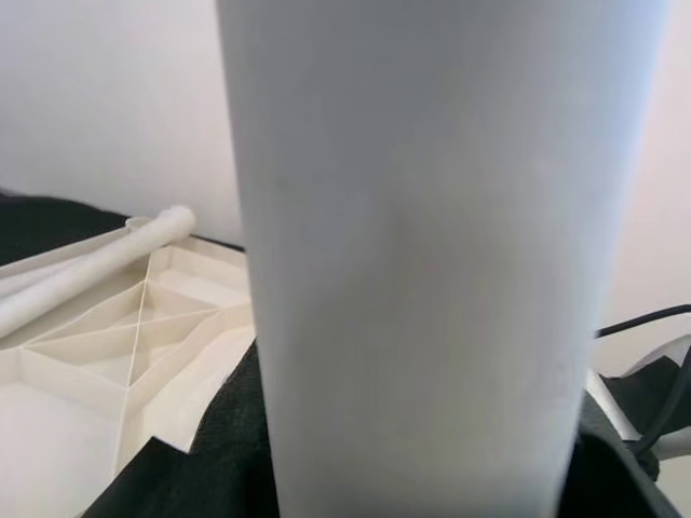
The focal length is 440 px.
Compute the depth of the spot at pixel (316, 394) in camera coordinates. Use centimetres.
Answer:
The camera is 6.2 centimetres from the spot at pixel (316, 394).
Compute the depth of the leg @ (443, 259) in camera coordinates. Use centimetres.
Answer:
The camera is 5.3 centimetres from the leg @ (443, 259).
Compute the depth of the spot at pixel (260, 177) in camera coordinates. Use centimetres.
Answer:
The camera is 5.9 centimetres from the spot at pixel (260, 177).
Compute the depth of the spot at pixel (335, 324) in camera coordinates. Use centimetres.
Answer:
The camera is 5.8 centimetres from the spot at pixel (335, 324).
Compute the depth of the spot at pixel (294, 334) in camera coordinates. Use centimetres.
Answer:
The camera is 6.1 centimetres from the spot at pixel (294, 334).
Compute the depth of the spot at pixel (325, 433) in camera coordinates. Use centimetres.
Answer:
The camera is 6.3 centimetres from the spot at pixel (325, 433).
